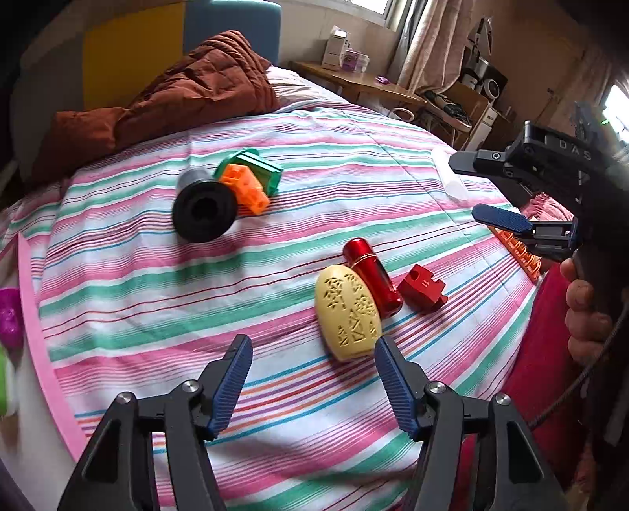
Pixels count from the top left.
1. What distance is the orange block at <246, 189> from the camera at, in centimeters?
Looks like 18.8 cm.
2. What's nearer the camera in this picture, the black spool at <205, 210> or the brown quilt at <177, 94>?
That would be the black spool.
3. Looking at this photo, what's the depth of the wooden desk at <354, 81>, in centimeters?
Estimated at 68.9 cm.
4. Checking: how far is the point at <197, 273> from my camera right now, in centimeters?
17.7 cm from the camera.
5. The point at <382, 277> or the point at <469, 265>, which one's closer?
The point at <382, 277> is closest.
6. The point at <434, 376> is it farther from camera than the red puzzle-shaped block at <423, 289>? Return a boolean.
False
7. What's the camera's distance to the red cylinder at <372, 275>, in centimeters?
Depth: 18.4 cm.
